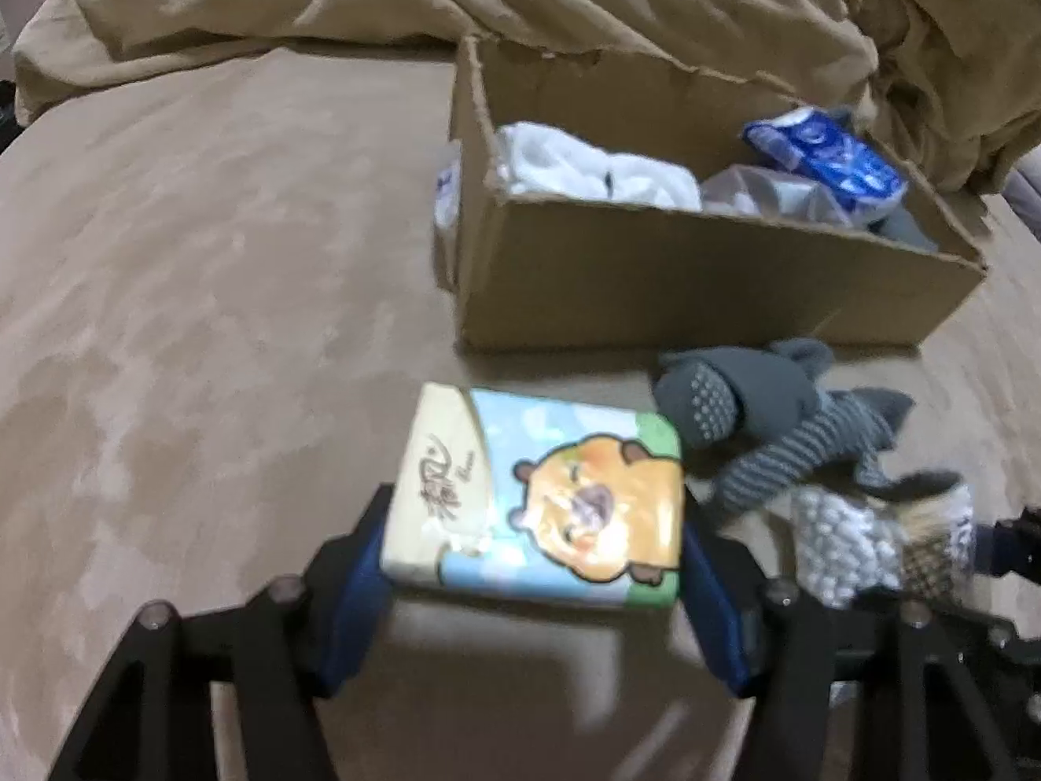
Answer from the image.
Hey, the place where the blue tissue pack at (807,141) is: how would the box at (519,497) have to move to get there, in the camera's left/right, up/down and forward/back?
right by 13.5 cm, up by 13.6 cm and forward by 8.7 cm
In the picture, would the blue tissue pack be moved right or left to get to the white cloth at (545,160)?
left
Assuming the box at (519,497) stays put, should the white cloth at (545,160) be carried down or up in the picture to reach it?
down
